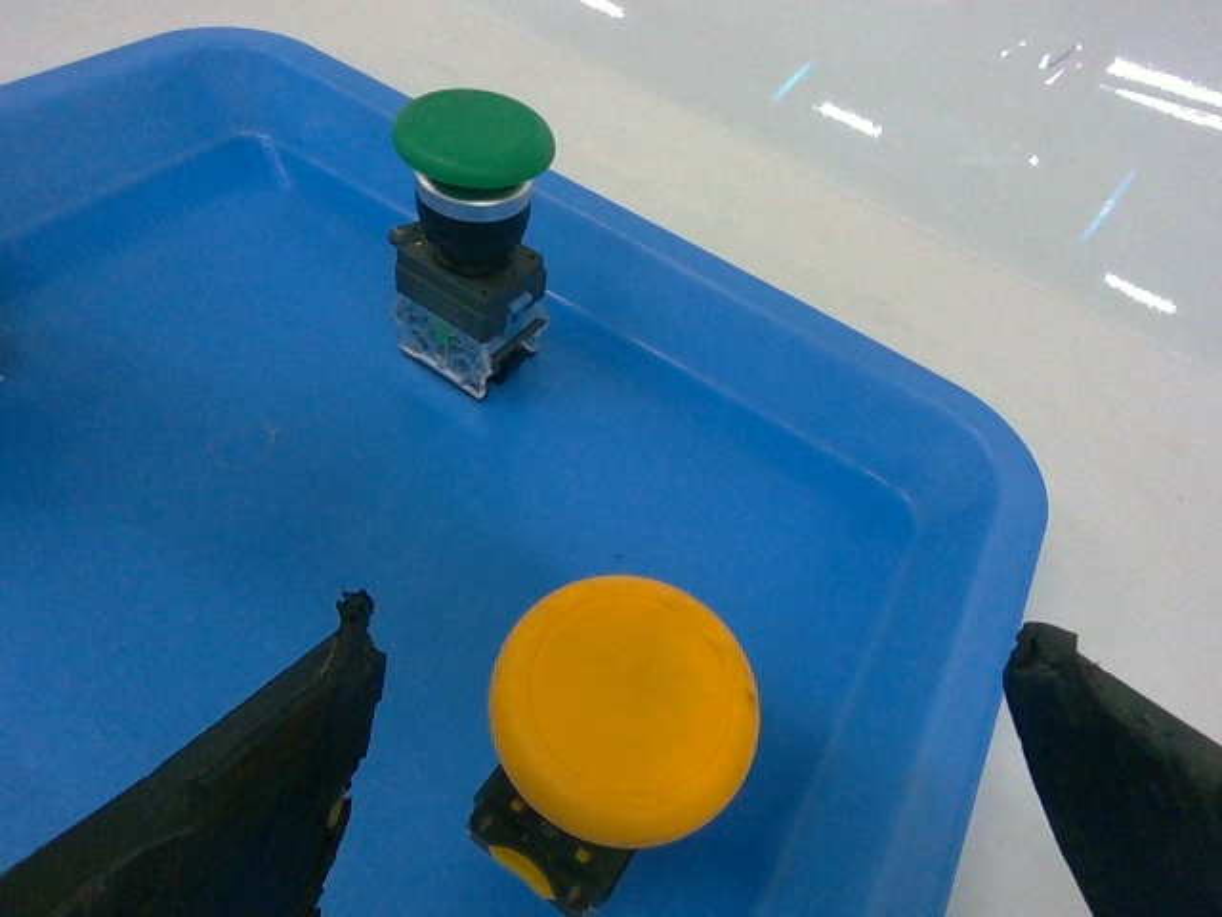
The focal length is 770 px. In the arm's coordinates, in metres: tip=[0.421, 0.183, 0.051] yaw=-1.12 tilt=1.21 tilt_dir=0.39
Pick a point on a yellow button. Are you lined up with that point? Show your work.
Yellow button: at (625, 711)
Going straight down, the gripper lands at: (680, 670)
Offset right in the image: about -0.008 m
Offset up in the image: about -0.006 m
Image right, in the arm's axes = (cos(yaw), sin(yaw)) = (cos(-1.12), sin(-1.12)) = (0.436, -0.900)
Image up, in the arm's axes = (-sin(yaw), cos(yaw)) = (0.900, 0.436)
Move = offset right * image right + offset up * image up = -0.008 * (0.436, -0.900) + (-0.006) * (0.900, 0.436) = (-0.009, 0.005) m
Target = tip + move = (0.421, 0.183) + (-0.009, 0.005) = (0.412, 0.188) m
Length of the move = sqrt((-0.009)^2 + 0.005^2) = 0.010 m
Lined up (within 0.02 m)? 0.010 < 0.02, so yes
